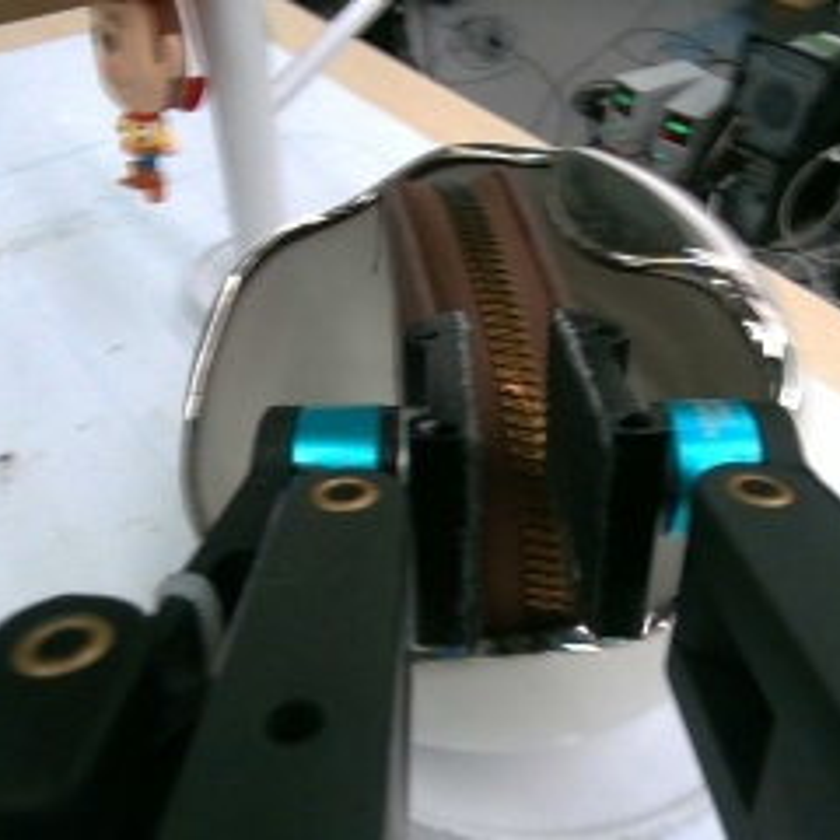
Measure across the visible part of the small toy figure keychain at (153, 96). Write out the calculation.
Physical span ≈ 2.5 cm
Opposite edges: (115, 104), (201, 87)
Span in pixels = √((201 − 115)² + (104 − 87)²) = 88 px
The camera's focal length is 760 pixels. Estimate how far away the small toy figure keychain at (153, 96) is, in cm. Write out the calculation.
Depth = focal length × physical span / span in pixels = 760 × 2.5 / 88 = 21.6 cm
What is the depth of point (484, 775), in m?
0.17
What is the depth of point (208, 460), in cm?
16.6
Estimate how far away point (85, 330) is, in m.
0.29
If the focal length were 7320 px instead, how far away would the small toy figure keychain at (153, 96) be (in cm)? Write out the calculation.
Depth = focal length × physical span / span in pixels = 7320 × 2.5 / 88 = 208.0 cm
